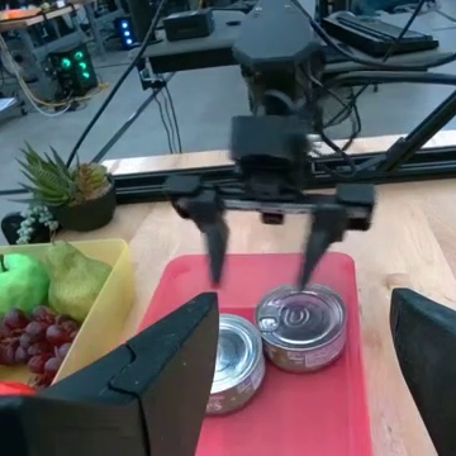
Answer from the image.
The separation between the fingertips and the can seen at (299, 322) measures 10.7 inches.
